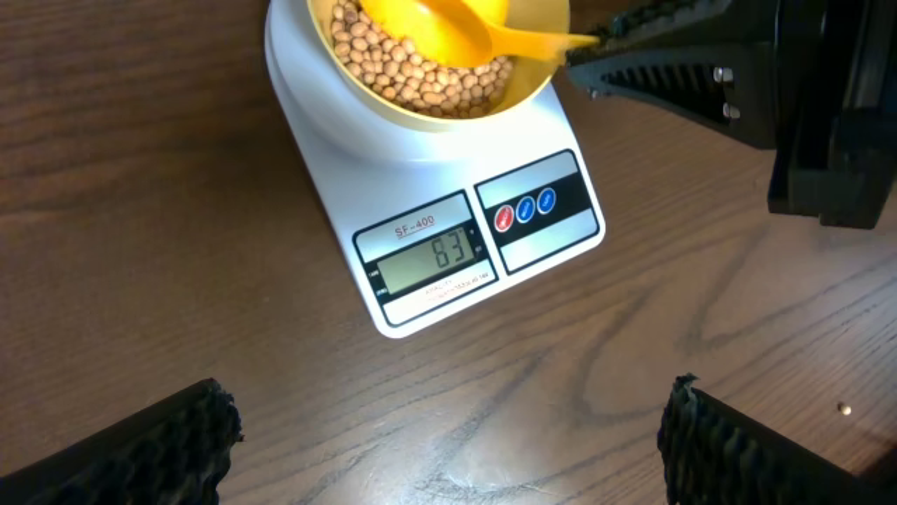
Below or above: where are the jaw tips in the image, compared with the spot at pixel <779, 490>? In the image, the jaw tips are above the spot at pixel <779, 490>.
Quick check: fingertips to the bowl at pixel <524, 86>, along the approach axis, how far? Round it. 16cm.
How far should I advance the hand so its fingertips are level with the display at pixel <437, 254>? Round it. Roughly 15cm.
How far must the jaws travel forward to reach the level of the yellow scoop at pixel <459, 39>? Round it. Something like 17cm.
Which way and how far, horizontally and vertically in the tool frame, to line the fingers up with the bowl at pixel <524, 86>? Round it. Move 4cm to the right and 5cm up.
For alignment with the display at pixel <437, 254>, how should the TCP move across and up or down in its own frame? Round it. Go 1cm to the left and 4cm down.
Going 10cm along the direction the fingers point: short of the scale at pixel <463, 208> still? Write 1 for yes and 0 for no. 1
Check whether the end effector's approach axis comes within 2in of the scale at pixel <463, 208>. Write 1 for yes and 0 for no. 1
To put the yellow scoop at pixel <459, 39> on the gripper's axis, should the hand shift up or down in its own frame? Move the gripper up.
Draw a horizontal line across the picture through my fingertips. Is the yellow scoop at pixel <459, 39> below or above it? In the picture, the yellow scoop at pixel <459, 39> is above the fingertips.
